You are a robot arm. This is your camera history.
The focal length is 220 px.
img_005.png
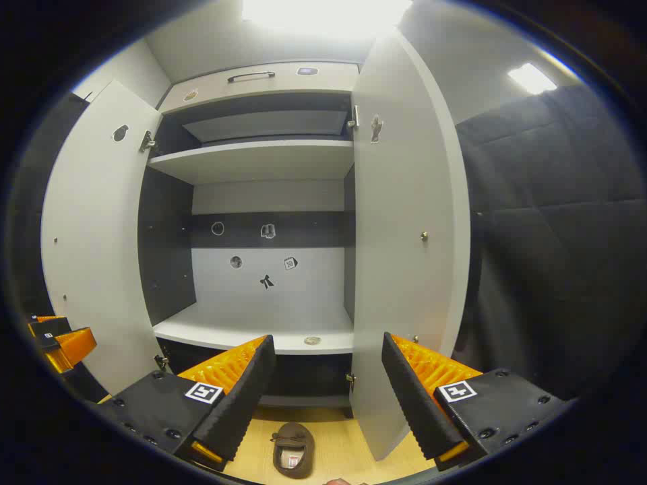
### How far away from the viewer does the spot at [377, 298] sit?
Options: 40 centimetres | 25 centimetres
25 centimetres

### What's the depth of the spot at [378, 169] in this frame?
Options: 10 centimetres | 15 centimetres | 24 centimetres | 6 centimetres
24 centimetres

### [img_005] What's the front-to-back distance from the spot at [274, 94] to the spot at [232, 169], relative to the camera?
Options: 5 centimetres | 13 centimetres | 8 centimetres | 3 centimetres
13 centimetres

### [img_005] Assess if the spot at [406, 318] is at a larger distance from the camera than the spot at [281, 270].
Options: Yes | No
No

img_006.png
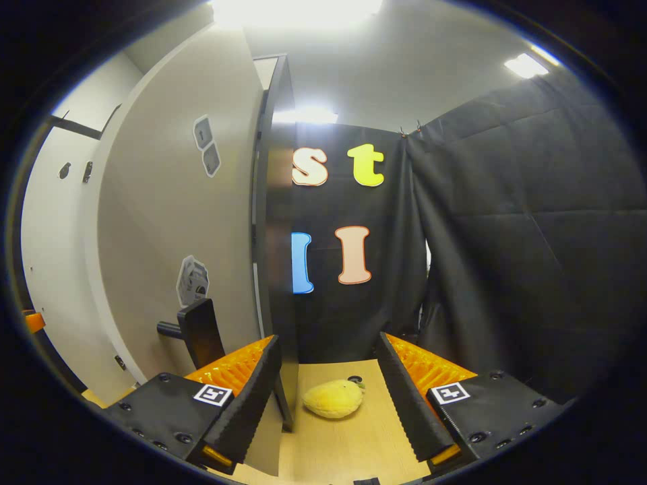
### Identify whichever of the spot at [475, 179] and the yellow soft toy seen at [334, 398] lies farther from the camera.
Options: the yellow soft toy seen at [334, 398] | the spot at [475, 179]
the spot at [475, 179]

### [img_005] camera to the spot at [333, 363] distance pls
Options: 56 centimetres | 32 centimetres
56 centimetres

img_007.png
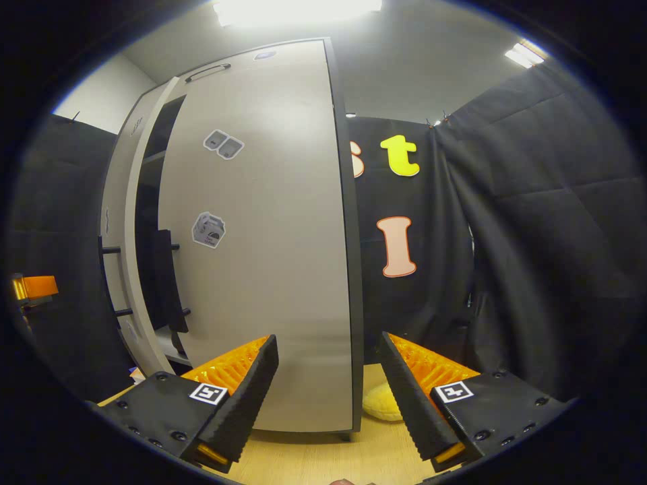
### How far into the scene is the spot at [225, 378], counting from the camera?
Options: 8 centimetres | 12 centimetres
8 centimetres

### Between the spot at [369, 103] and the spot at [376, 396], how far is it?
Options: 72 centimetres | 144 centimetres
144 centimetres

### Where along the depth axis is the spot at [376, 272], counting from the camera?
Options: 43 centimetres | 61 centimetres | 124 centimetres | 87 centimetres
87 centimetres

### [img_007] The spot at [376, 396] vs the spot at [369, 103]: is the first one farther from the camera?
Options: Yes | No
No

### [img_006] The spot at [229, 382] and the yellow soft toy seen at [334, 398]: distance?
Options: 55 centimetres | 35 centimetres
55 centimetres

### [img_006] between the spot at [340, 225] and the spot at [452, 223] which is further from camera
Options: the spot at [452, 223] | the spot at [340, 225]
the spot at [340, 225]

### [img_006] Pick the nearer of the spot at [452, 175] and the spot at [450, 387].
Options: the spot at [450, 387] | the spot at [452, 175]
the spot at [450, 387]

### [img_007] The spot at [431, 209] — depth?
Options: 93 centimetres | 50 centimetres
93 centimetres

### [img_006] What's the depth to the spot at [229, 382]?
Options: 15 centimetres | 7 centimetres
7 centimetres

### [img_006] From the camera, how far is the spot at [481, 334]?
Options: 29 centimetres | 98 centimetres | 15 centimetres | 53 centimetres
53 centimetres

